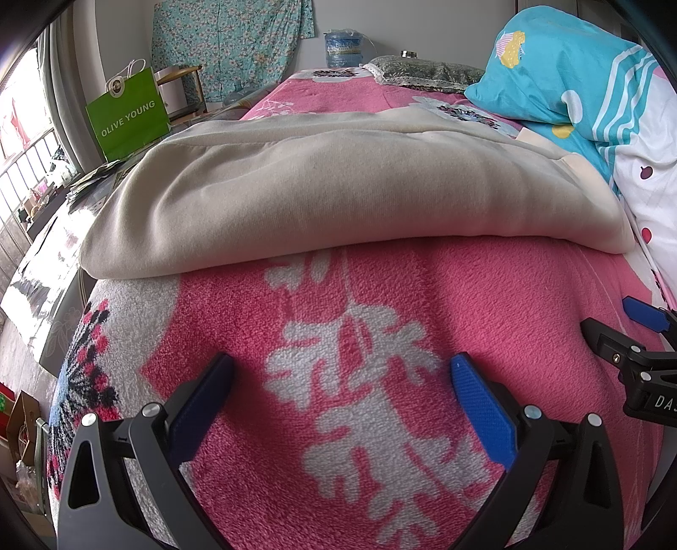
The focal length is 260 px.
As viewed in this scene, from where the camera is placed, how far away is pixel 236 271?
124 millimetres

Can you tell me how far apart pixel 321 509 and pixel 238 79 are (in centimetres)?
235.5

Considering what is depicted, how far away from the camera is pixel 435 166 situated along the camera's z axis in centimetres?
11.2

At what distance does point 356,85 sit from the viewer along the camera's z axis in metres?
0.433

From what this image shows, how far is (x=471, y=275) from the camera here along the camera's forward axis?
0.412ft

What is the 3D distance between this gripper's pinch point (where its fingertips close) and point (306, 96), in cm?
39.7

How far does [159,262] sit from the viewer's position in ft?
0.354

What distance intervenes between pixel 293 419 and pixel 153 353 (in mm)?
73

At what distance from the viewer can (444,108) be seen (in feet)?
1.314

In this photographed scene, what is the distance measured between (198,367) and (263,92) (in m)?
0.540

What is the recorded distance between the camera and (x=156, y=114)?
43.4 cm

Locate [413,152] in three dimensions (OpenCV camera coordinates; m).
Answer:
(0.034, -0.063, 0.113)

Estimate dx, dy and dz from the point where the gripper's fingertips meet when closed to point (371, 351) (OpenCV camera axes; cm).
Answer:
(1.2, -0.7, -2.6)

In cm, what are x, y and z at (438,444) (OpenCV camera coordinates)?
(3.7, 6.2, 8.2)

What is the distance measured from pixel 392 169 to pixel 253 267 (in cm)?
8.1

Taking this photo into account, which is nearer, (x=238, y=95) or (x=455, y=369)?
(x=455, y=369)

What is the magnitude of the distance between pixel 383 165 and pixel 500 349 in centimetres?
10.1

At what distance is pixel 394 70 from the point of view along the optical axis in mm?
470

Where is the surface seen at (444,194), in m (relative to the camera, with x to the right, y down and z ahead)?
(0.049, -0.042, 0.116)

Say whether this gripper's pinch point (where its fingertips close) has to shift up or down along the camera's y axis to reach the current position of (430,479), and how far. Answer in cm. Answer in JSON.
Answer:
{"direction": "down", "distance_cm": 3.8}

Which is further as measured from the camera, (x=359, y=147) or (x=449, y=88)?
(x=449, y=88)

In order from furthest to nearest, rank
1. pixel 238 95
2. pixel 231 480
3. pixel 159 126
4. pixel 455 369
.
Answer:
pixel 238 95 > pixel 159 126 > pixel 455 369 > pixel 231 480

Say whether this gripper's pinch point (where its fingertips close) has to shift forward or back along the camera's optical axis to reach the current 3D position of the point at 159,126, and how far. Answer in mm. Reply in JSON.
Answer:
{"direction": "forward", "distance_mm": 314}

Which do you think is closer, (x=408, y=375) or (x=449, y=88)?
(x=408, y=375)

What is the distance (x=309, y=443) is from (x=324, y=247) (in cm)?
8.6

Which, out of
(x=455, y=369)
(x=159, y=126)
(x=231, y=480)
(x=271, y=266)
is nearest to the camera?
(x=231, y=480)

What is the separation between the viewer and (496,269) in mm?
127
